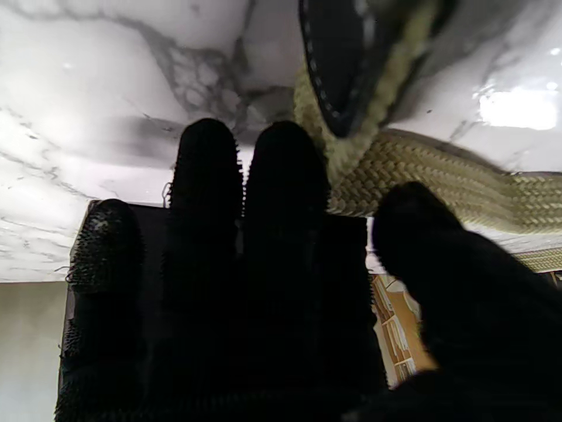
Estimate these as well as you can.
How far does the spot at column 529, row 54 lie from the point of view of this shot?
90 millimeters
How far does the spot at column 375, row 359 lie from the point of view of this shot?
102 millimeters
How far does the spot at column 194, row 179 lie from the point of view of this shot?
80 millimeters
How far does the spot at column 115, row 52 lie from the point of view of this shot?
74 millimeters
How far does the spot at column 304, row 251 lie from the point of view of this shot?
83 millimeters
